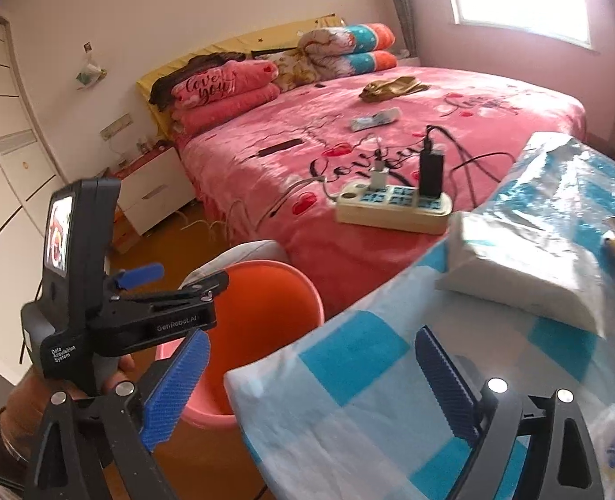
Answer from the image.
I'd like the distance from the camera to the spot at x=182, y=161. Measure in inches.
approx. 59.5 inches
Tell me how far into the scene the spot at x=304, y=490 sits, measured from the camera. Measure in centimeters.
approx. 10.2 centimeters
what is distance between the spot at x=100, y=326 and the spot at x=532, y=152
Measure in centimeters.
approx. 49.1 centimeters
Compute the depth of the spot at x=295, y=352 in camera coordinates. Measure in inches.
approx. 6.7 inches
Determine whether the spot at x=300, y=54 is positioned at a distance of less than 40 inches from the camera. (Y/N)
N
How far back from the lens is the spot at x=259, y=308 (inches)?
approx. 15.4 inches
